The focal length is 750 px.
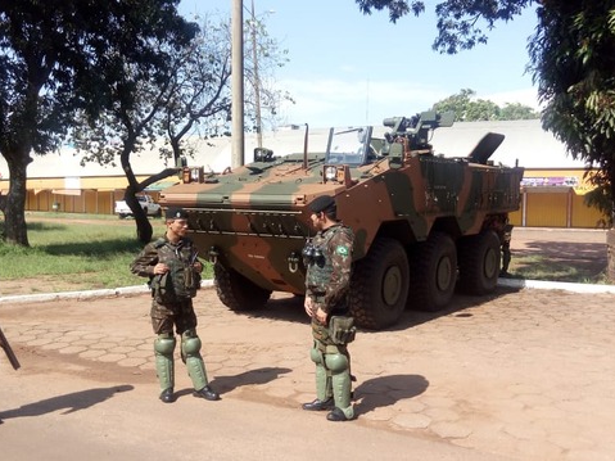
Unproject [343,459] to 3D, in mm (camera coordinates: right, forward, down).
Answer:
(212, 4447, 1352)

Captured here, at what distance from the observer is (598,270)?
14.7 metres

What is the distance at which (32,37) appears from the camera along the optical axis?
606 inches

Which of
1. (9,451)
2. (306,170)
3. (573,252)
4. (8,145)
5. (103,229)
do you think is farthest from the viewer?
(103,229)

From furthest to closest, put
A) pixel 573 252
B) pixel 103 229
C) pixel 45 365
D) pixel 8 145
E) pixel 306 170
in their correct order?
1. pixel 103 229
2. pixel 573 252
3. pixel 8 145
4. pixel 306 170
5. pixel 45 365

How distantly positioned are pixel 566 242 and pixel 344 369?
2016cm

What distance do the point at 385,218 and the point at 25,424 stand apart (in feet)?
14.1

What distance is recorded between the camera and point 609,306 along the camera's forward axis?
9.78 m

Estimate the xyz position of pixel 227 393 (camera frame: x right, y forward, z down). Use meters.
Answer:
(-0.63, 5.91, 1.29)

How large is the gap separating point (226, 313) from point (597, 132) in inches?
226

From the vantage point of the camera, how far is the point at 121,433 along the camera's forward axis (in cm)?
488

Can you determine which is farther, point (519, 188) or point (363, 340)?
point (519, 188)

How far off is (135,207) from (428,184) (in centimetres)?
1186

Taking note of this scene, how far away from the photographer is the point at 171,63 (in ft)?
61.3

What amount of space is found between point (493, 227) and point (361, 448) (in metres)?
7.26

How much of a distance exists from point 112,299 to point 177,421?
225 inches

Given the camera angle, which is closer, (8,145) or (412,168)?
(412,168)

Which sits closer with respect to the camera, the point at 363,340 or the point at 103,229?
the point at 363,340

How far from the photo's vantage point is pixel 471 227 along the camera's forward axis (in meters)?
10.2

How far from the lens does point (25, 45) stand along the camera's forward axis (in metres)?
15.2

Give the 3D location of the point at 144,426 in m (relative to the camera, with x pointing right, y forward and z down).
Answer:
(-1.10, 5.02, 1.32)

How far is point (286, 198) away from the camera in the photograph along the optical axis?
7.29 metres

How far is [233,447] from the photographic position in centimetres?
463
